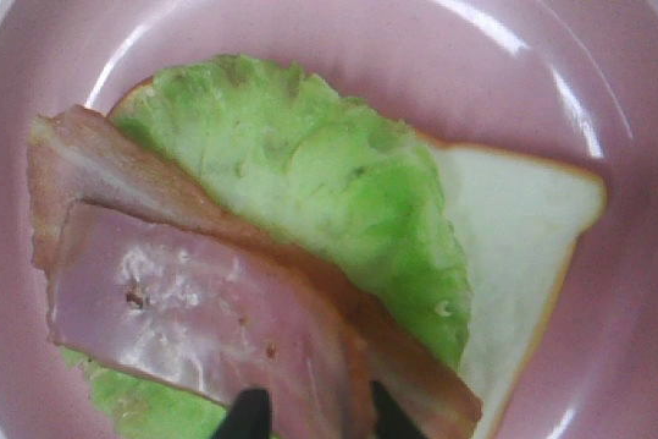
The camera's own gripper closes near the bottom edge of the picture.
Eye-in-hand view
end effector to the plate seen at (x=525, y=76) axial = 5.4cm.
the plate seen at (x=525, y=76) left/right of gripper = Right.
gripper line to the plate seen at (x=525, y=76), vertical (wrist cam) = 6.3cm up.
